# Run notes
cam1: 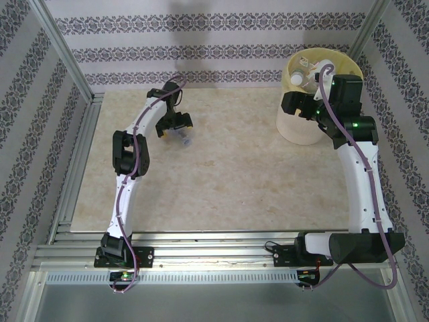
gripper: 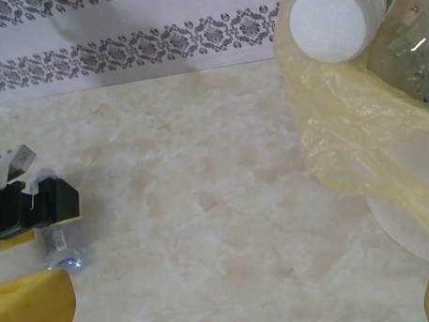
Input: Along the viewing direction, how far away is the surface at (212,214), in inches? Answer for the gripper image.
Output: 20.2 in or so.
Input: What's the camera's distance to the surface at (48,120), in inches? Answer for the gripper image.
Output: Close to 29.2 in.
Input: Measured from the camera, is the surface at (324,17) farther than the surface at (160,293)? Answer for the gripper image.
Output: no
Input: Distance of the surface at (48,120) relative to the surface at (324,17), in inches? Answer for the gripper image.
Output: It's about 27.2 in.
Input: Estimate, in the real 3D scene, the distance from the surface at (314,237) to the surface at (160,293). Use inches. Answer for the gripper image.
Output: Best guess: 8.3 in.
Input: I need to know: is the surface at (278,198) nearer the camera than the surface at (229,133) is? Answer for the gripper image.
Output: yes
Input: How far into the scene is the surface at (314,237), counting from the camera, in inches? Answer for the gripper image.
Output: Looks like 17.5 in.
